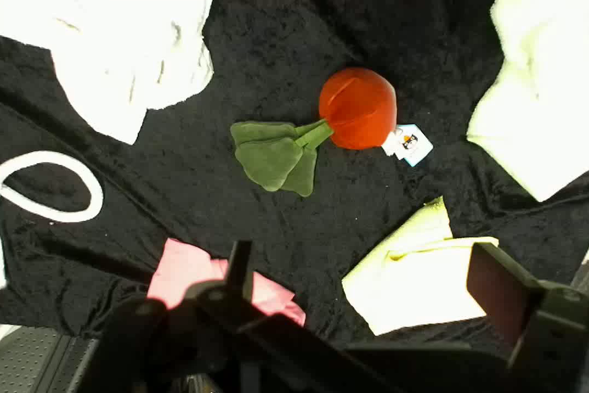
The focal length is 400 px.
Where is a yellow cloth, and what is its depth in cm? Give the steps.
Pixel: (405, 290)
Edges: (372, 330), (481, 237)
Size in the image = √((481 − 372)² + (330 − 237)²) = 143 px
True size ≈ 20.2 cm
Distance = focal length × true size / size in the image = 400 × 20.2 / 143 = 56.5 cm
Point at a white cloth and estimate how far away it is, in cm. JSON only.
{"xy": [132, 59], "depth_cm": 39.7}
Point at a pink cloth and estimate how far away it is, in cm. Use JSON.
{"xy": [188, 267], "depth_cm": 56.2}
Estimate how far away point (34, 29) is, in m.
0.41
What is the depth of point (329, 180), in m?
0.49
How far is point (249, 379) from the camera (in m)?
0.10
